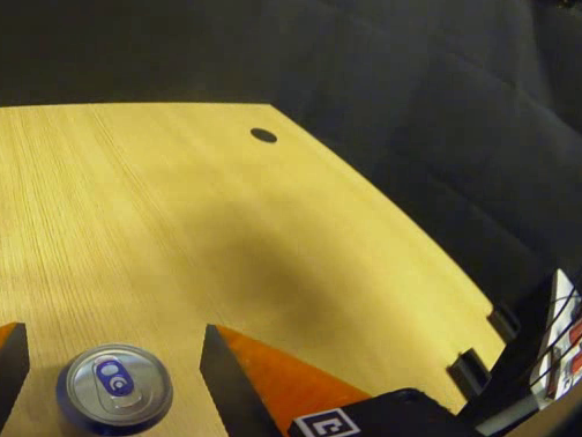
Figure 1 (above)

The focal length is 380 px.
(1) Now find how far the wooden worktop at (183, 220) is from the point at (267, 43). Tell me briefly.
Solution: Roughly 50.4 centimetres.
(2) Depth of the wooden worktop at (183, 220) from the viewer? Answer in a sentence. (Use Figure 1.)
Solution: I'd say 44.9 centimetres.
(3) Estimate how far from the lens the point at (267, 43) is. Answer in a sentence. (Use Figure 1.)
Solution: That's 71.3 centimetres.
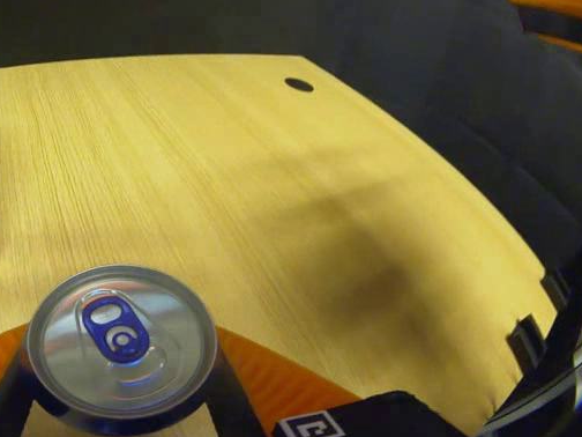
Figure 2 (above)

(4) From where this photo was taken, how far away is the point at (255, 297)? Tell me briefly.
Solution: Looks like 31.4 centimetres.
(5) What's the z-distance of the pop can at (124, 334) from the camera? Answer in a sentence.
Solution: Its depth is about 10.9 centimetres.
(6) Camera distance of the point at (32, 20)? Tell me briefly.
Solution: 36.7 centimetres, roughly.
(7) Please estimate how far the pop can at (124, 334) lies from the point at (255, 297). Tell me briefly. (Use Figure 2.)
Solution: Looks like 20.9 centimetres.
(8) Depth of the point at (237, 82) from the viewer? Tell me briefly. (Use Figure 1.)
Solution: Depth: 75.7 centimetres.
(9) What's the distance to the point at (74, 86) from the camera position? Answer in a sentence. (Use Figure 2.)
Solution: It's 43.9 centimetres away.
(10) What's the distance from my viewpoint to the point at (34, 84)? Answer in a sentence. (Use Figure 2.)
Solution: I'd say 40.7 centimetres.
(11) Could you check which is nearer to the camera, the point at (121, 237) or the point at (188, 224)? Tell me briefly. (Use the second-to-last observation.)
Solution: The point at (121, 237), I think.
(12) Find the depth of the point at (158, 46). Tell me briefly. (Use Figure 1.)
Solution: Approximately 55.2 centimetres.
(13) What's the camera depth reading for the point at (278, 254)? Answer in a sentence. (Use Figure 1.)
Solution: It's roughly 47.5 centimetres from the lens.
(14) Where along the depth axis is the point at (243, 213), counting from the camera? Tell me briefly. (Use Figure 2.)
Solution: Maybe 37.8 centimetres.
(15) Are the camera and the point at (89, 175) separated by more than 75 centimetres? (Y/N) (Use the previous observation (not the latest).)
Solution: N
